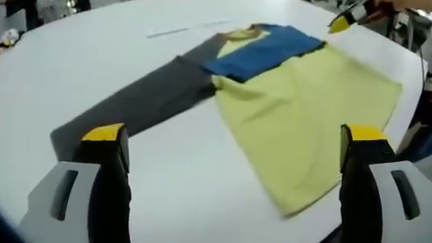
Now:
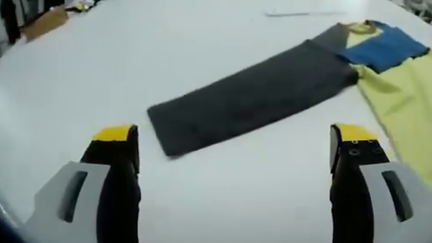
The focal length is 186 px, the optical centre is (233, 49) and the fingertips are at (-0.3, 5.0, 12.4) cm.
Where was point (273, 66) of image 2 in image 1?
[137, 86]
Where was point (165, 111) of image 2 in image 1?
[61, 134]
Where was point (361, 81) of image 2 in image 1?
[219, 92]
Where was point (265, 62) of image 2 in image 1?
[135, 82]
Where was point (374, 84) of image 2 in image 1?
[234, 93]
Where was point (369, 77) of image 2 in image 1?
[228, 87]
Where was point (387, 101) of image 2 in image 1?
[247, 109]
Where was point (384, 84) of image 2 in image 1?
[245, 92]
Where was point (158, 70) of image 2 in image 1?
[60, 99]
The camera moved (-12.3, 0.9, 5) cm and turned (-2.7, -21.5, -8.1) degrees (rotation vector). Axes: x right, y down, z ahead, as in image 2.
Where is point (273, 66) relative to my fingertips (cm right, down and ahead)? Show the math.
Match in image 1: (137, 86)
Lens distortion: too large to triangulate
Depth by eye ≈ 30.3 cm
Right of the camera ≈ 6.7 cm
Down from the camera ≈ 2.9 cm
From the fingertips = (right, down, depth) - fingertips = (6.7, 2.9, 30.3) - (-0.3, 5.0, 12.4) = (7.0, -2.1, 17.9) cm
Is that point where the fingertips would close? no
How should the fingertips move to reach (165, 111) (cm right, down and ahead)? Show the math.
Match in image 1: (61, 134)
Lens distortion: too large to triangulate
Depth by eye ≈ 23.0 cm
Right of the camera ≈ -9.3 cm
Down from the camera ≈ 8.4 cm
From the fingertips = (right, down, depth) - fingertips = (-9.3, 8.4, 23.0) - (-0.3, 5.0, 12.4) = (-9.0, 3.4, 10.6) cm
Is that point where the fingertips would close? no
